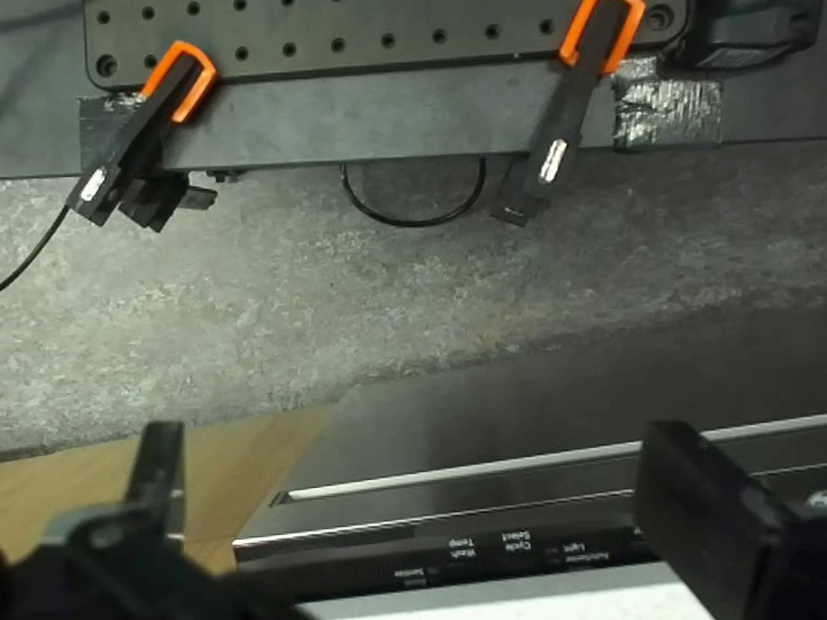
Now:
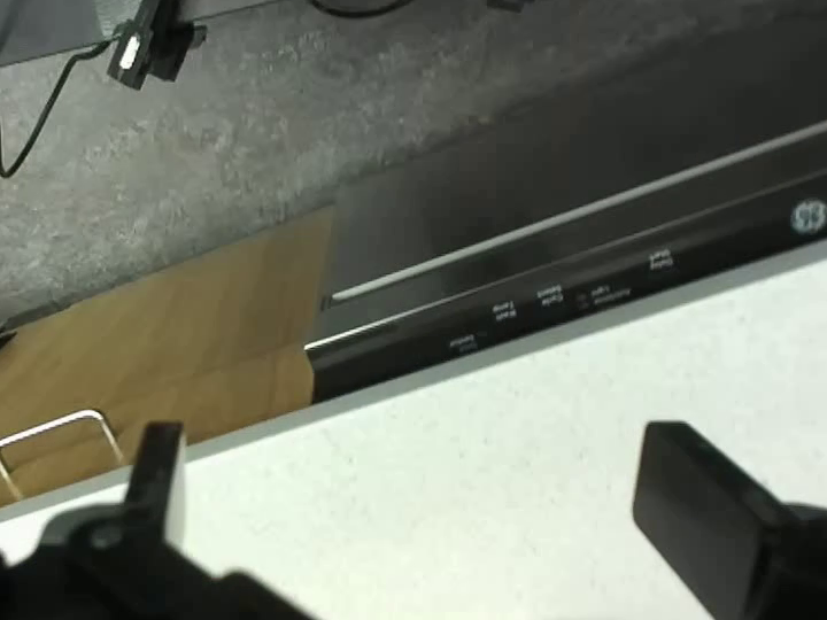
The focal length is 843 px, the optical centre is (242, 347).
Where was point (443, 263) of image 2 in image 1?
[415, 481]
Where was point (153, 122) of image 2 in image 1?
[180, 287]
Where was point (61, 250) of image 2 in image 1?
[63, 395]
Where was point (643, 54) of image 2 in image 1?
[683, 315]
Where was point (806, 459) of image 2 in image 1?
out of view
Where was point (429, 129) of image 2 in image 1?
[454, 346]
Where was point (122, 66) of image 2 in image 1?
[82, 197]
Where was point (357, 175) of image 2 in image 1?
[374, 378]
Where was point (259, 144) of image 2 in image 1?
[280, 328]
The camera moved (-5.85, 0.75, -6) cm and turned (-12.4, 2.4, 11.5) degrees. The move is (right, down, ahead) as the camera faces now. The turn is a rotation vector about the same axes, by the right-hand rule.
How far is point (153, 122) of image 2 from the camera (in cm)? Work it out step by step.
Same point in image 1: (180, 287)
Lens distortion: small
Without the rotation = (180, 287) rotated by (12.4, -2.4, -11.5) degrees = (111, 116)
Parallax in x = 111 - 153 = -42 px
Pixels from centre = 111 - 242 = -131 px
Depth = (focal length × move right - pixels from centre × move ahead) / parallax = (843 × (-5.85) - (-131) × (-6)) / (-42) = (-4931.55 - 786) / (-42) = -5717.55 / (-42) = 136.1 cm
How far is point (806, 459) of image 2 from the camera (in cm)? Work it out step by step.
Same point in image 1: out of view, so can't triangulate
Depth ≈ 50.1 cm
